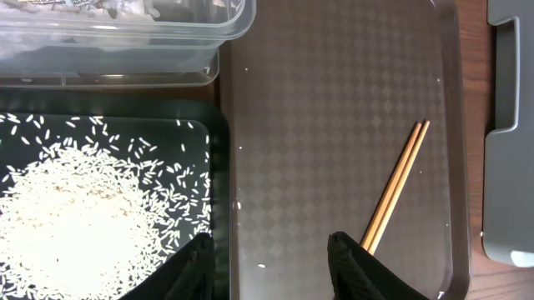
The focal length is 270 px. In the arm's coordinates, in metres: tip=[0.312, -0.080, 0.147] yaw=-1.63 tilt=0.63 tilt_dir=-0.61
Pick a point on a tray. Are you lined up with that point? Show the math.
Tray: at (340, 70)
Going straight down, the gripper lands at: (205, 199)
Offset right in the image ≈ 0.138 m
Offset up in the image ≈ 0.133 m
Image right, in the arm's axes = (cos(yaw), sin(yaw)) = (cos(-1.63), sin(-1.63)) = (-0.059, -0.998)
Image up, in the arm's axes = (-sin(yaw), cos(yaw)) = (0.998, -0.059)
Move = offset right × image right + offset up × image up = 0.138 × (-0.059, -0.998) + 0.133 × (0.998, -0.059) = (0.125, -0.146) m
Target = tip + move = (0.312, -0.080) + (0.125, -0.146) = (0.437, -0.226) m
Distance to move = √(0.125² + (-0.146)²) = 0.192 m
Lined up (within 0.02 m)? 0.192 ≥ 0.02, so no
